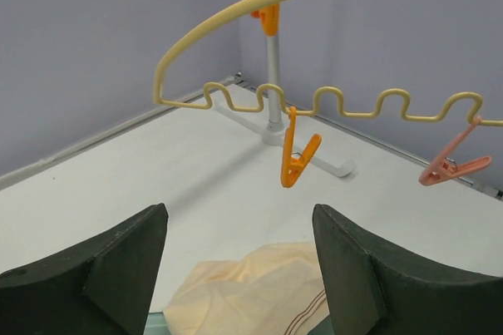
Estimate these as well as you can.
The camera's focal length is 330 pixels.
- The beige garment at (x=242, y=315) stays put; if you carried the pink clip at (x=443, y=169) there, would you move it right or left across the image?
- Left
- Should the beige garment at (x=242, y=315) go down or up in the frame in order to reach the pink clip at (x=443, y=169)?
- Up
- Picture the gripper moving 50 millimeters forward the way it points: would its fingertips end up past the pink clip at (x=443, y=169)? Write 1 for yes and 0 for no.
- 0
